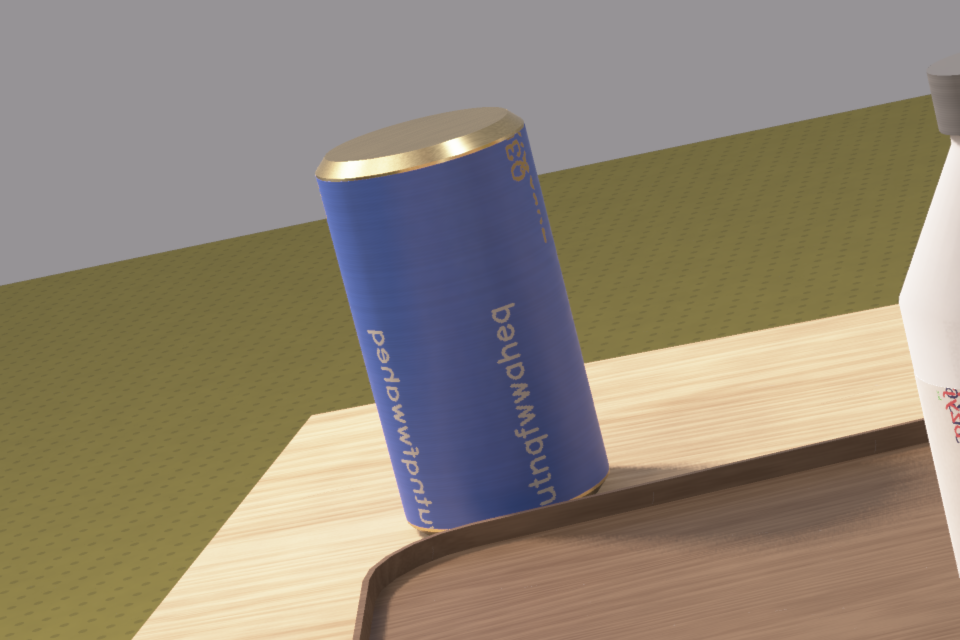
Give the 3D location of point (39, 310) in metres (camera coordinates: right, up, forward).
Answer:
(-0.784, 0.017, 5.520)

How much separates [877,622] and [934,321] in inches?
6.32

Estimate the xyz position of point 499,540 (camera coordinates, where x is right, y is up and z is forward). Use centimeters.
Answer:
(0.6, -6.6, 93.3)

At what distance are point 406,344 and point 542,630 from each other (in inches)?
4.98

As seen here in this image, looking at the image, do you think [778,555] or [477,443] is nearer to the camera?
[778,555]

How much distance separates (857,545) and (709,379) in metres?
0.22

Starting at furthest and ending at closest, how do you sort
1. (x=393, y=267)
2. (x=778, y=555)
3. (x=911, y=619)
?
(x=393, y=267)
(x=778, y=555)
(x=911, y=619)

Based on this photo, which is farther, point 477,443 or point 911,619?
point 477,443

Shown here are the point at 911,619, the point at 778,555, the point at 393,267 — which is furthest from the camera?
the point at 393,267

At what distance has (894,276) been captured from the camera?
4.24 m

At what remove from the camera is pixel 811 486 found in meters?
0.91

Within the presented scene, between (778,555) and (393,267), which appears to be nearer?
(778,555)

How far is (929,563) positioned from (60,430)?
12.555 feet

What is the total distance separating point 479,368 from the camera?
0.93 meters

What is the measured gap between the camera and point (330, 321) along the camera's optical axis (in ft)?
15.88

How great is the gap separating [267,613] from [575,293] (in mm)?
3688

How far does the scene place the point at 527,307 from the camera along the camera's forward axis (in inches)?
36.90

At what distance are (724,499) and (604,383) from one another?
0.18 meters

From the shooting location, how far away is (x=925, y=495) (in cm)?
87.6

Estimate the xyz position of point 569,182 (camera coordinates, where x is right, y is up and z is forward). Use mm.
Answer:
(157, 242, 5458)

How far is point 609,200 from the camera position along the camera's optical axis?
5218 mm

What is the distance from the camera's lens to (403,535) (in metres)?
0.97

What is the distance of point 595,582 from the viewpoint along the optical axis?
0.87 metres
